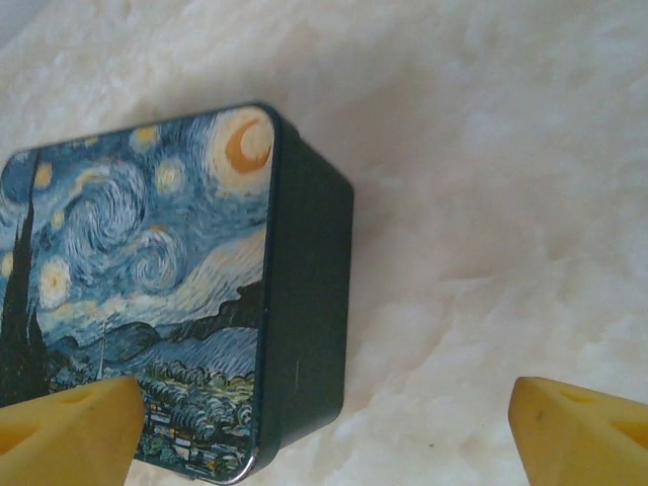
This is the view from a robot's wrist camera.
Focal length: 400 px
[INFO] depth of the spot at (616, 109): 15.9 cm
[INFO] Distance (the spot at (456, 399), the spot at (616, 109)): 13.5 cm
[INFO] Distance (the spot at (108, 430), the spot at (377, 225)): 14.2 cm
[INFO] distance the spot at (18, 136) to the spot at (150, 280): 31.3 cm
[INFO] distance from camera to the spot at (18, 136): 35.4 cm
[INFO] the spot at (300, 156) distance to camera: 14.8 cm
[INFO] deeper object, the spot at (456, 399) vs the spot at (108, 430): the spot at (456, 399)
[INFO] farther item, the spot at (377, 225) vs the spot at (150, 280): the spot at (377, 225)
